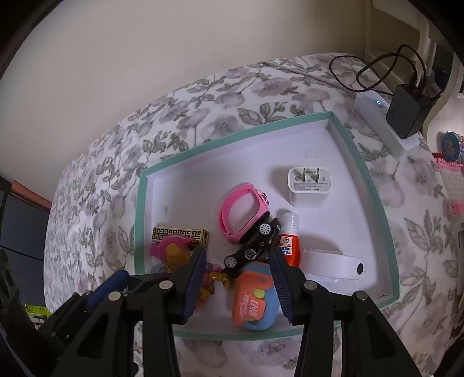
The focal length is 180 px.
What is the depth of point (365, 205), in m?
0.16
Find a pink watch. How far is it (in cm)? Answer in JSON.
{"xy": [247, 189], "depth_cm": 20.1}
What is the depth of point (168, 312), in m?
0.06
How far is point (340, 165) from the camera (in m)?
0.18
